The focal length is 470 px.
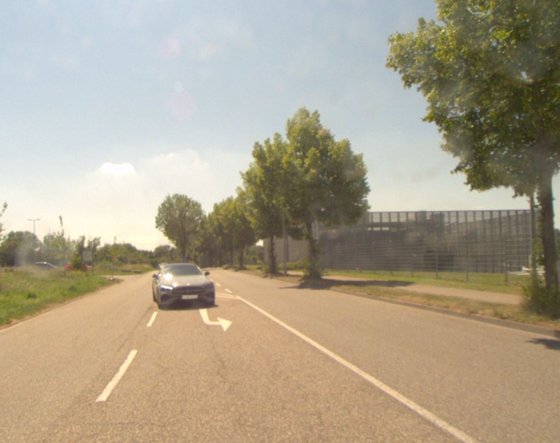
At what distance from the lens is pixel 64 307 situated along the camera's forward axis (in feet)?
55.2

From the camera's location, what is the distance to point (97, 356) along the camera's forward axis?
797 cm

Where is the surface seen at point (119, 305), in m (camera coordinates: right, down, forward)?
(-6.23, 3.19, 17.00)

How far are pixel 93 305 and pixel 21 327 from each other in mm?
5409

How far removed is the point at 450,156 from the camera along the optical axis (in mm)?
11690

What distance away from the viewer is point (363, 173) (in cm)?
2370

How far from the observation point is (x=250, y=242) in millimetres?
52509

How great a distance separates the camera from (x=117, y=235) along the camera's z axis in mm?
59252

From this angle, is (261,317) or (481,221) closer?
(261,317)

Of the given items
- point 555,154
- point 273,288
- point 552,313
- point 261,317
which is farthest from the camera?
point 273,288

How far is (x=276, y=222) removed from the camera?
33.9 metres

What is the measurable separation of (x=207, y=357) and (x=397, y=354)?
3119 mm

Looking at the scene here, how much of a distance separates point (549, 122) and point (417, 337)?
182 inches

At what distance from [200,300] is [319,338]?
6209 mm

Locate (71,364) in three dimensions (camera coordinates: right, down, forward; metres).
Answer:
(-3.55, 2.40, 7.33)

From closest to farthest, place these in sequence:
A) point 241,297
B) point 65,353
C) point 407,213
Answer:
point 65,353 < point 241,297 < point 407,213

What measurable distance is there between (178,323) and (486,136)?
27.1 ft

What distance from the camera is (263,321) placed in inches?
466

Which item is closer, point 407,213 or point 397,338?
point 397,338

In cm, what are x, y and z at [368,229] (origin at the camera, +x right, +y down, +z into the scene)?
(1138, 135, 6567)

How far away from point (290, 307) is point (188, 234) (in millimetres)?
53748

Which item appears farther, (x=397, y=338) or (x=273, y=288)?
(x=273, y=288)

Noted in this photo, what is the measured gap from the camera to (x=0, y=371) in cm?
698
